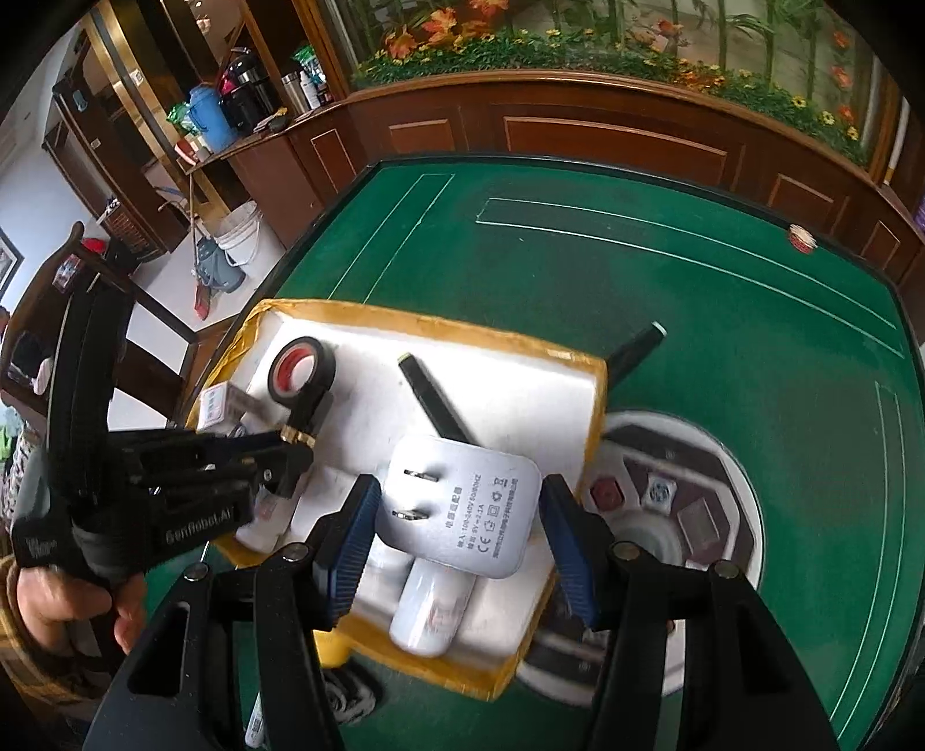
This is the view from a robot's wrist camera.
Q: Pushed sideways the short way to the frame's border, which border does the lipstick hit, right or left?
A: left
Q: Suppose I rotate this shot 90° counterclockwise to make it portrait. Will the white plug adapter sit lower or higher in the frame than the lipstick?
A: higher
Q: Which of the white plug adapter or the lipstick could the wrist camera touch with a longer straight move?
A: the lipstick
